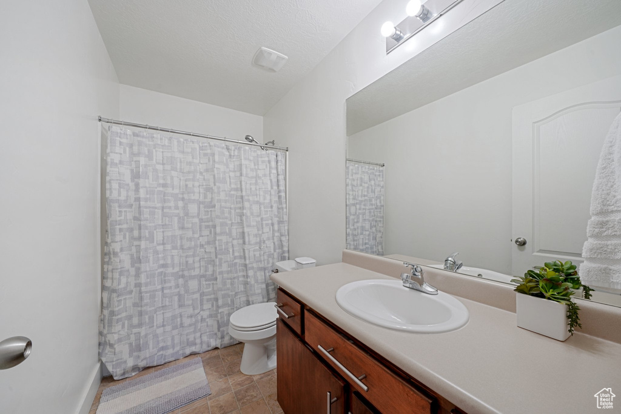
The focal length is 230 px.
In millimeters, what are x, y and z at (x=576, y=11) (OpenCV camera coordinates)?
(845, -621, 728)

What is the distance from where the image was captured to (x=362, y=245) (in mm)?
1477

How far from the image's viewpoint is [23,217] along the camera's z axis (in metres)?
0.78

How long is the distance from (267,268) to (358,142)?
1.49 metres

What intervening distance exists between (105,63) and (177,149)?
72 centimetres

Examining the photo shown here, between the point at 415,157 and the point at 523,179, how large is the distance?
0.45 metres

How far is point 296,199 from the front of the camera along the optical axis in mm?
2254

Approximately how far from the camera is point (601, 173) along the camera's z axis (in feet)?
2.22

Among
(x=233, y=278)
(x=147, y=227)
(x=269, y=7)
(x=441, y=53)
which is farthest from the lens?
(x=233, y=278)

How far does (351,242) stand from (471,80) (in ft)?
3.44

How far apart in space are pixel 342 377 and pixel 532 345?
1.83 feet

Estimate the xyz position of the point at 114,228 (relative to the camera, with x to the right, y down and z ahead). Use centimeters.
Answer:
(-142, 15, 166)

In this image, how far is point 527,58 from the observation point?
0.81m

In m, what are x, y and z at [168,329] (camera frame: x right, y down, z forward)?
(-1.14, 0.99, 1.85)

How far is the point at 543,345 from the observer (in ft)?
1.97

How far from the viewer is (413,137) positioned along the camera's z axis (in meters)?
1.19

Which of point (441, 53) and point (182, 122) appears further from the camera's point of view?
point (182, 122)

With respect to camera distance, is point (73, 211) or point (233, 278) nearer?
point (73, 211)

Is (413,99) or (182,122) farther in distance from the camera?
(182,122)

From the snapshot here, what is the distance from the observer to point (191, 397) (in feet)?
4.86

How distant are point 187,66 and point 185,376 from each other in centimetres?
242

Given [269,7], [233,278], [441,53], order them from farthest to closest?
[233,278] > [269,7] > [441,53]

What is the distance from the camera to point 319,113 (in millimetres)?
1847
